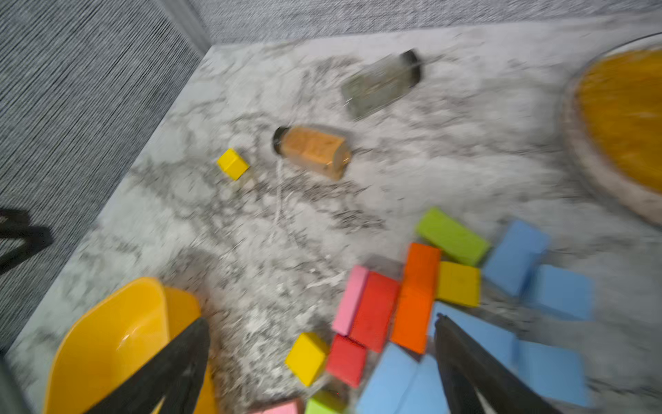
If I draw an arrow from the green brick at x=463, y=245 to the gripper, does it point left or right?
Left.
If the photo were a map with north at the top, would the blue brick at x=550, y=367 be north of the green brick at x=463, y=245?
No.
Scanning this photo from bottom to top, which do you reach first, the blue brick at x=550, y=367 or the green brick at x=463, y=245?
The blue brick.
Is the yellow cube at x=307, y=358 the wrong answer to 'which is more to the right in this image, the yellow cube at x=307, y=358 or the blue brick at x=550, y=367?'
Yes.
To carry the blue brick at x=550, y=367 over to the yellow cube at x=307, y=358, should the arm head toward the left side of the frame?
Yes.
